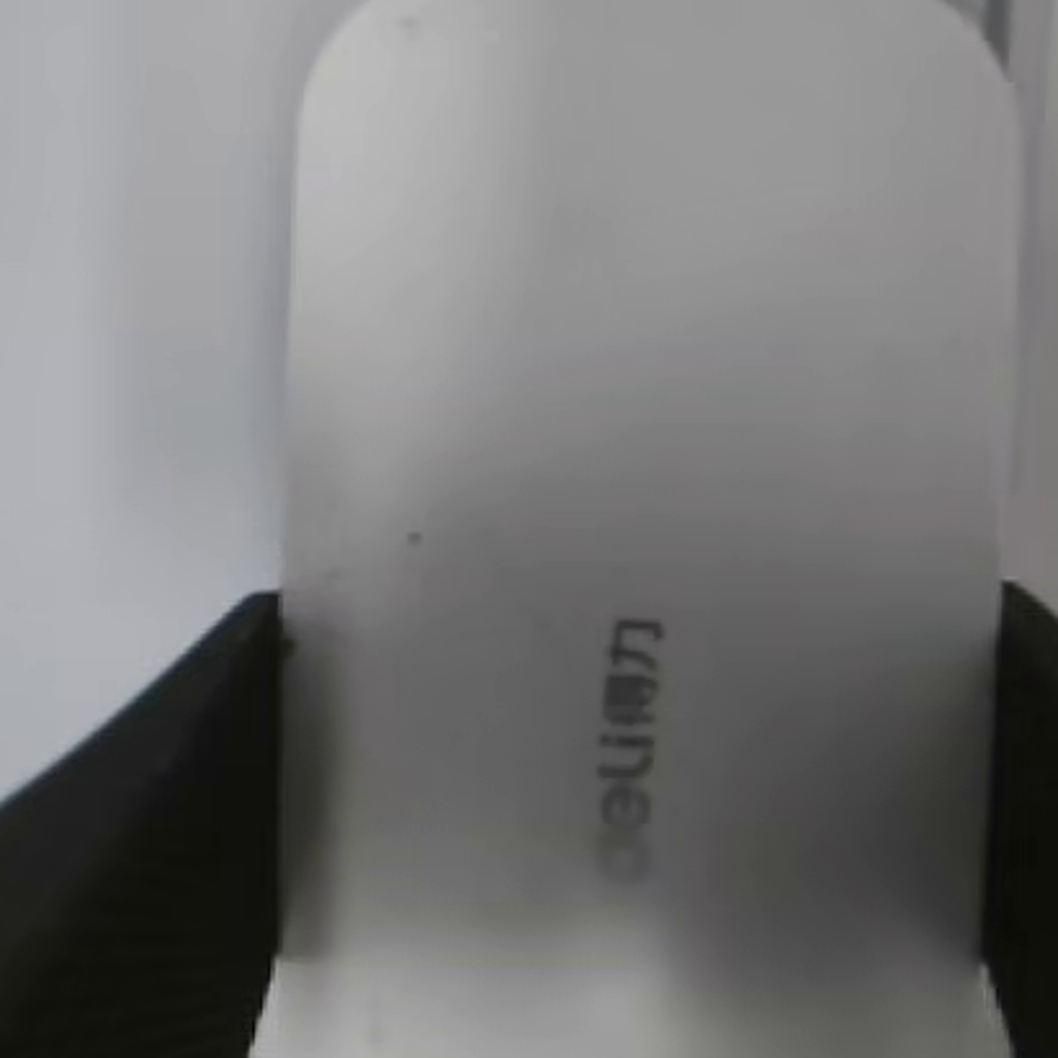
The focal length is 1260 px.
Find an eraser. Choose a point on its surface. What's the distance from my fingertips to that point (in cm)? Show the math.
Where the fingertips would meet: at (627, 670), depth ≈ 12.1 cm
Eraser: at (649, 477), depth ≈ 10.2 cm
Ahead = object depth − fingertip depth = 10.2 − 12.1 = -1.9 cm
Right of the fingertips ≈ 0.2 cm
Down from the fingertips ≈ -2.0 cm
Total distance = √(ahead² + right² + down²) = √((-1.9)² + 0.2² + (-2.0)²) = 2.8 cm
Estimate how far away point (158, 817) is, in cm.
8.1
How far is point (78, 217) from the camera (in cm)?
16.3
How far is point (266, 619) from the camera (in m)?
0.11
